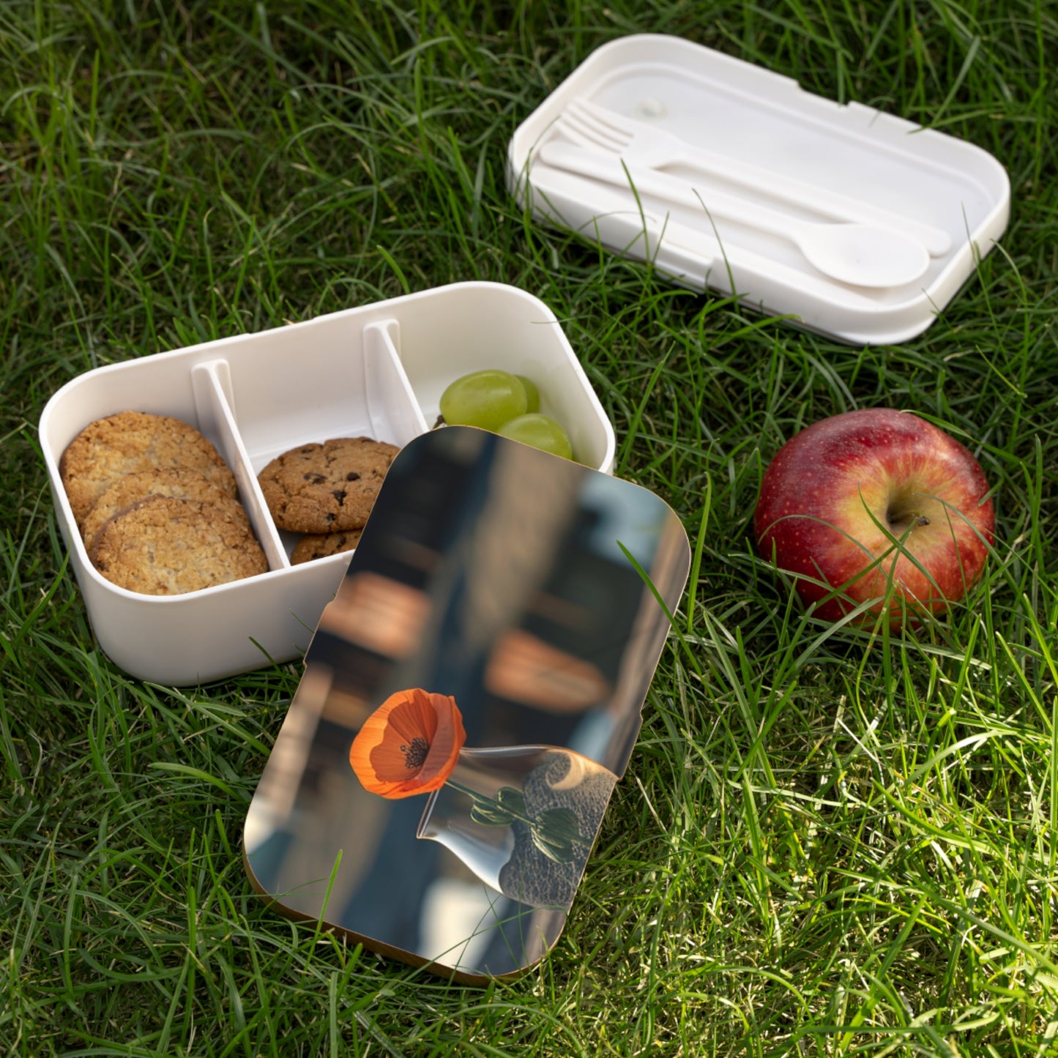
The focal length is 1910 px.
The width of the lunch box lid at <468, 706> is 10.2 cm.
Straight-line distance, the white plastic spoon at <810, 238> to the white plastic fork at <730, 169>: 4.6 cm.
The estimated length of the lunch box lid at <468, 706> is 15.9 cm.
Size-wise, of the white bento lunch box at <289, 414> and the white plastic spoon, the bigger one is the white bento lunch box.
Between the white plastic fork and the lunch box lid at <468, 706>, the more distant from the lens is the white plastic fork.
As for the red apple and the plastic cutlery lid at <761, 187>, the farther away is the plastic cutlery lid.
